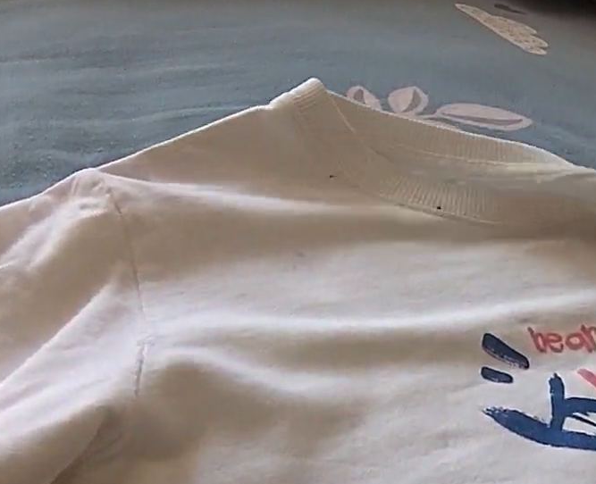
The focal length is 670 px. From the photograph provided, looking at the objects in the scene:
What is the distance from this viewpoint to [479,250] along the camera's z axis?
26.4cm

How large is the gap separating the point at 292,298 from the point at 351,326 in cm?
2.3

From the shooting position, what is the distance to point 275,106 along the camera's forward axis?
29.3cm

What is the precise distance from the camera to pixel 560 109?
1.422 feet

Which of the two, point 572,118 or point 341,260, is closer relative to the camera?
point 341,260

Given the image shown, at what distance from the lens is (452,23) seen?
572 mm

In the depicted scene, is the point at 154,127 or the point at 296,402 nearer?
the point at 296,402

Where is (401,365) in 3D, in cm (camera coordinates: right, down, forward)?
(3.2, 3.8, 20.3)

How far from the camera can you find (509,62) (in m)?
0.501

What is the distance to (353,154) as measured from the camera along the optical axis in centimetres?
29.1

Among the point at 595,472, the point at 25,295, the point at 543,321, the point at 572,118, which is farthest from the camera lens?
the point at 572,118

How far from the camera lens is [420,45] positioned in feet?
1.619

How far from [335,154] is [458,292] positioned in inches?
3.46

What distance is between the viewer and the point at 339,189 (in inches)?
11.19

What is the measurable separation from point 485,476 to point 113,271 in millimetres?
137

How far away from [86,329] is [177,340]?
3.0 centimetres

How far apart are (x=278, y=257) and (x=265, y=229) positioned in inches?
0.57

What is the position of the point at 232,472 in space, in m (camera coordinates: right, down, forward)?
(-0.017, 0.057, 0.159)

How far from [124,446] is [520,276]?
0.553 feet

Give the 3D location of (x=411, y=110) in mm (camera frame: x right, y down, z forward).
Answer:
(64, -78, 381)

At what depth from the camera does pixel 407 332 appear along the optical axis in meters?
0.214

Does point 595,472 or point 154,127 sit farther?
point 154,127

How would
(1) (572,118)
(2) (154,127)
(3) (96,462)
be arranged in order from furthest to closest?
1. (1) (572,118)
2. (2) (154,127)
3. (3) (96,462)
